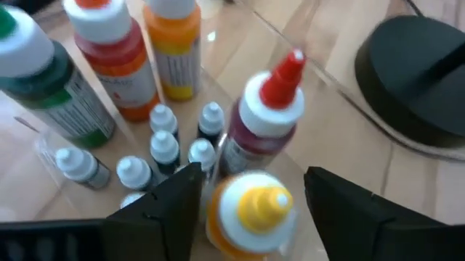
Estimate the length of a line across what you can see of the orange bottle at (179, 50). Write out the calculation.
Physical span ≈ 3.1 cm
Edge pixels: (153, 50), (200, 50)
Span in pixels = 200 − 153 = 47 px
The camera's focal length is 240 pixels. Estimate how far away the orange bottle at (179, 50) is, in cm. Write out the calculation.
Distance = focal length × physical span / span in pixels = 240 × 3.1 / 47 = 15.8 cm
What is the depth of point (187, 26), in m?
0.141
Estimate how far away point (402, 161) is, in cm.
21.2
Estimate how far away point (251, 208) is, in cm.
7.7
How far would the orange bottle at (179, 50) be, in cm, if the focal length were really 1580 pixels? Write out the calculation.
Distance = focal length × physical span / span in pixels = 1580 × 3.1 / 47 = 104.2 cm
